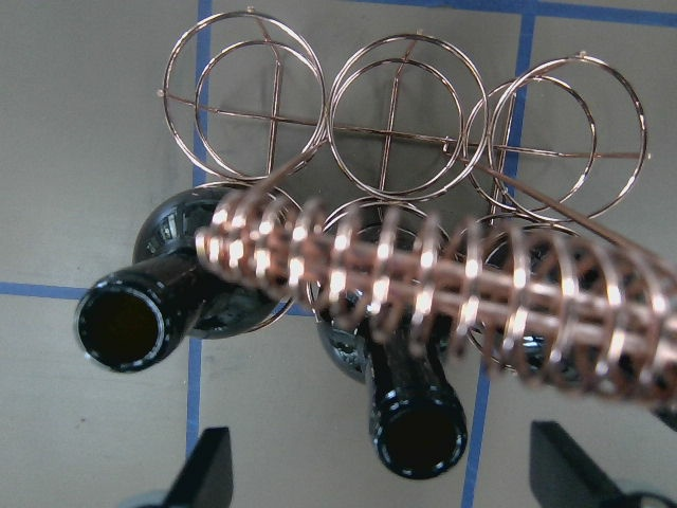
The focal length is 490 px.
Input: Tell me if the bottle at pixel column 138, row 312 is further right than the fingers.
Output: no
